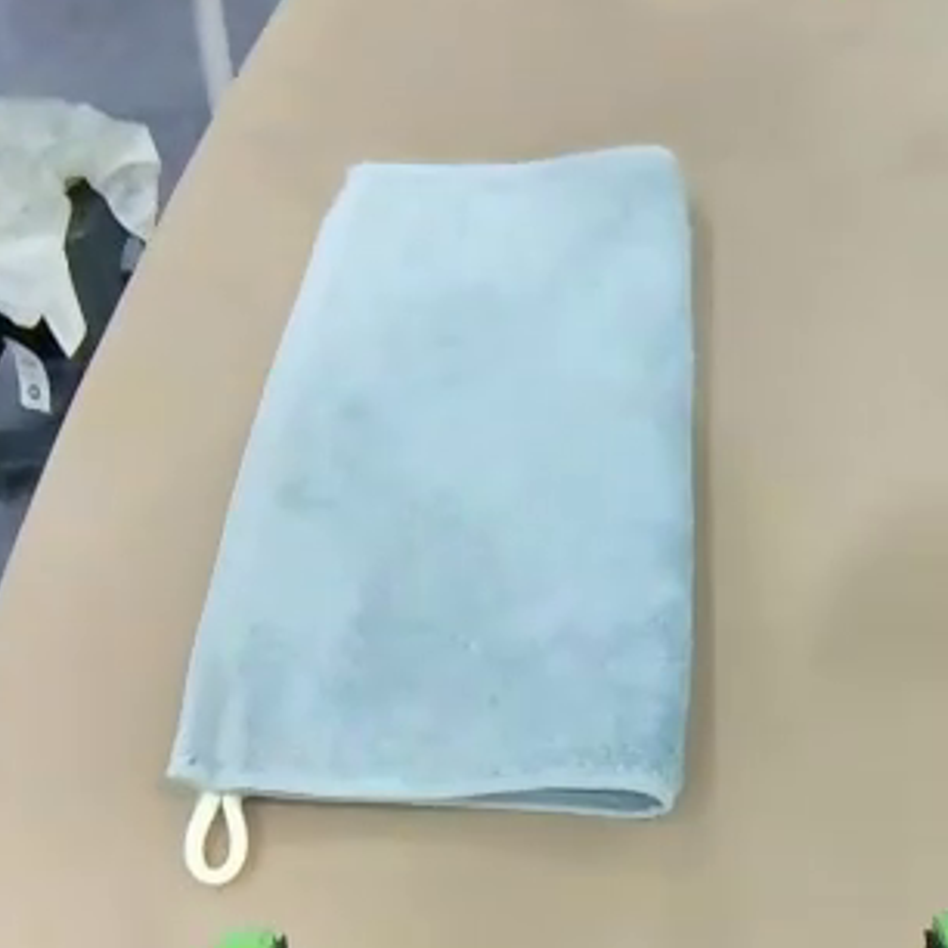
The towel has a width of 18 centimetres.
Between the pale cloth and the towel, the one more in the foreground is the towel.
